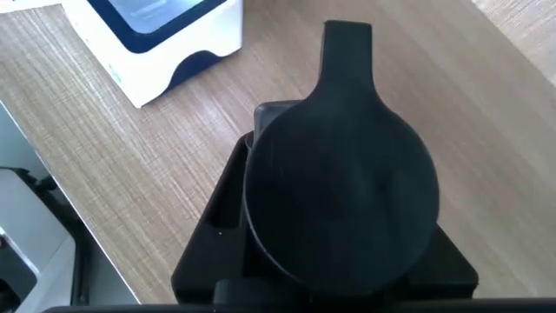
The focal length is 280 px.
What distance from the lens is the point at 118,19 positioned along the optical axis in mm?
204

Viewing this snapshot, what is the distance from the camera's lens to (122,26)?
203 millimetres

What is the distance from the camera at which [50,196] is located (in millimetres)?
664
